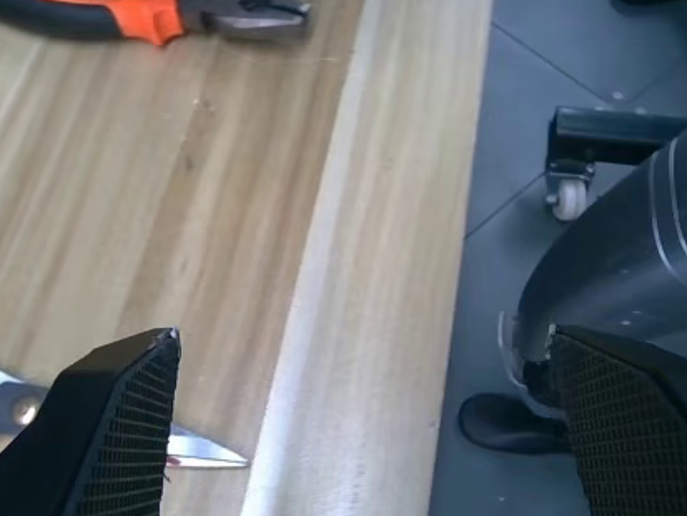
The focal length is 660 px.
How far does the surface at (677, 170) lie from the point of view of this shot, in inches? Approximately 12.7 in
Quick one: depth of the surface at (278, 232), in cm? Approximately 23.0 cm
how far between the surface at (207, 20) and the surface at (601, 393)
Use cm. Approximately 22.7 cm
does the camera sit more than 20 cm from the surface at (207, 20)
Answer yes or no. Yes
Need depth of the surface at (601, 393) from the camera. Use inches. Approximately 3.6 in
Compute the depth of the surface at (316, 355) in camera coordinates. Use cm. Approximately 21.0 cm
